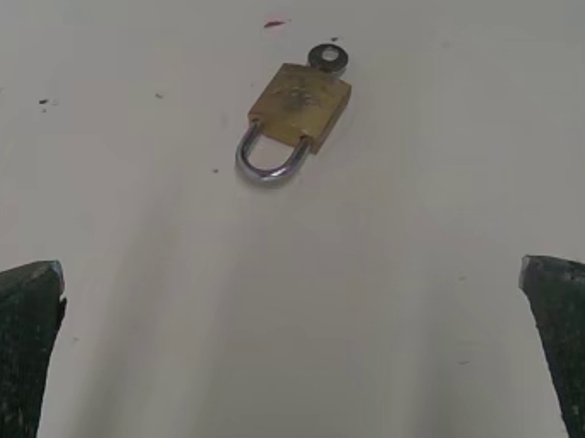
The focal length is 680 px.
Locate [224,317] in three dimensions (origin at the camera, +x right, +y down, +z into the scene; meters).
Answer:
(-0.018, 0.026, 0.176)

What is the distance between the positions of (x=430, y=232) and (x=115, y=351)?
89 millimetres

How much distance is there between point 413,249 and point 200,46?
10.1 cm

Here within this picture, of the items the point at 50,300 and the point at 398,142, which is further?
the point at 398,142

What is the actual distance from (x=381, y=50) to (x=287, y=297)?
9.0cm

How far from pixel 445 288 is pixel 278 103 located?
71 millimetres

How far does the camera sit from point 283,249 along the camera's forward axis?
185 millimetres

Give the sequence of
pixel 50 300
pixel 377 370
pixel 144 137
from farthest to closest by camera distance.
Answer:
1. pixel 144 137
2. pixel 377 370
3. pixel 50 300

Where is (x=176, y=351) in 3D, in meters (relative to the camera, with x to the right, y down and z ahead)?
(-0.030, 0.034, 0.172)

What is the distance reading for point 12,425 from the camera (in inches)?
3.13

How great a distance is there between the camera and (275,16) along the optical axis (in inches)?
9.02

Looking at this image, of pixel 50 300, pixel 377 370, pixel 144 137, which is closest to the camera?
pixel 50 300

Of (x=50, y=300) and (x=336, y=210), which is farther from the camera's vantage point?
(x=336, y=210)

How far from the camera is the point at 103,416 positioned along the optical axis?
165 millimetres

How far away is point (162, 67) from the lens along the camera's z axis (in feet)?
0.728

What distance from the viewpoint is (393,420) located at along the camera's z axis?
16.0 centimetres

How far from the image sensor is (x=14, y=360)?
8.1cm

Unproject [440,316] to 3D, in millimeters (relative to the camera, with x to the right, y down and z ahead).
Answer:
(37, 24, 171)

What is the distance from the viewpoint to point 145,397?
0.546 feet

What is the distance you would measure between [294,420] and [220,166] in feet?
0.255

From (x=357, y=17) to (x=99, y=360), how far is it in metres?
0.137

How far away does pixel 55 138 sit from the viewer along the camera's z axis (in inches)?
8.26
